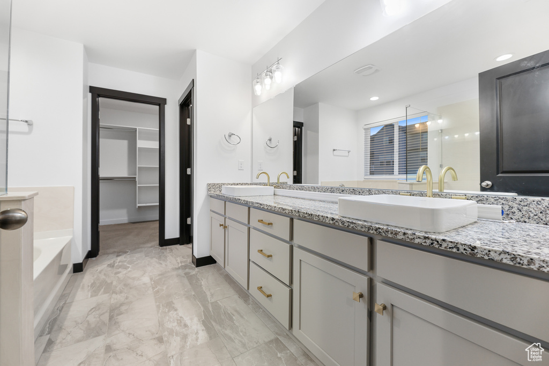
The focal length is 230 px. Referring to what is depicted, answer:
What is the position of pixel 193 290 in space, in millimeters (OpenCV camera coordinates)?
(-729, 967, 2123)

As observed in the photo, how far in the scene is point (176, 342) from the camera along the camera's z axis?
1.46 metres

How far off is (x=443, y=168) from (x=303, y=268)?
0.89 metres

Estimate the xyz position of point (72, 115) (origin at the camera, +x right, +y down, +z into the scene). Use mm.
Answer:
(-2185, -732, 2535)

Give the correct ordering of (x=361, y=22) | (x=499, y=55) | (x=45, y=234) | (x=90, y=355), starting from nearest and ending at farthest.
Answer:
(x=499, y=55) < (x=90, y=355) < (x=361, y=22) < (x=45, y=234)

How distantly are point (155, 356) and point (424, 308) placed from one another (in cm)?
142

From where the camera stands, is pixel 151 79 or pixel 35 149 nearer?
pixel 35 149

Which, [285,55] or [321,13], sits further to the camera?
[285,55]

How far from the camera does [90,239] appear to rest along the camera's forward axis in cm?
293

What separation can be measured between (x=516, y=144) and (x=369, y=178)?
29.0 inches

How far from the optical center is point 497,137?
1022mm

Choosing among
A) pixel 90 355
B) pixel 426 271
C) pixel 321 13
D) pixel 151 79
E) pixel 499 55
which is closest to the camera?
pixel 426 271

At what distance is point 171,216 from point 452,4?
11.8 feet

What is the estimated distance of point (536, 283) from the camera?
0.54m

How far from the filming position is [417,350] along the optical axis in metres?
0.76

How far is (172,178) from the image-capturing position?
3.49 m

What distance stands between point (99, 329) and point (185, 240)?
1.96 m

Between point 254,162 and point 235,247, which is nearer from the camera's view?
point 235,247

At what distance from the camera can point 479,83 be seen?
1.07 metres

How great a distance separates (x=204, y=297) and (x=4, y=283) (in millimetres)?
1421

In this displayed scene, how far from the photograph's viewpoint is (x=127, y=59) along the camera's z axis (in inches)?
115

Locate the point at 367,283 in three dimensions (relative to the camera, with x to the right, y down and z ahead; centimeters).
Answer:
(36, 39, 92)

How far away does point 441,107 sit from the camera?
122 cm
